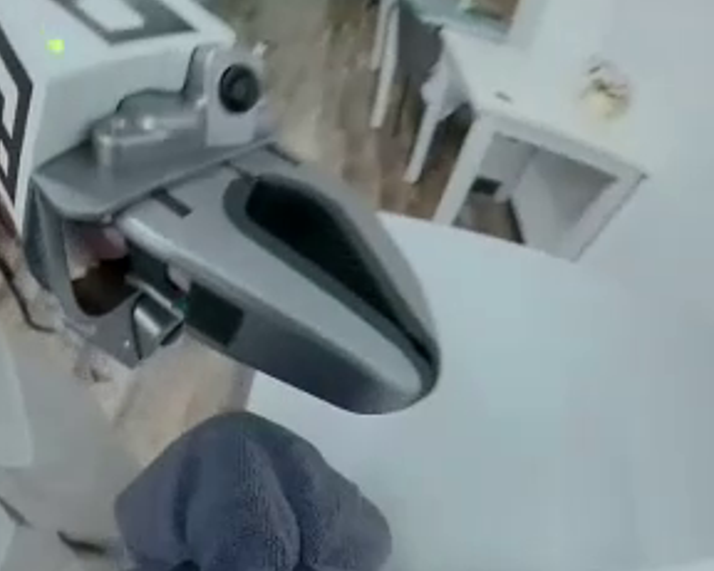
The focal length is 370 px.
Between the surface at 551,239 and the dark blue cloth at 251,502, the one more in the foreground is the dark blue cloth at 251,502.
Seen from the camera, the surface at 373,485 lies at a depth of 36 cm.
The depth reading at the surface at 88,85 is 9 cm.
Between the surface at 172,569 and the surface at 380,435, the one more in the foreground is the surface at 172,569.
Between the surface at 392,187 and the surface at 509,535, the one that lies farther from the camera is the surface at 392,187.
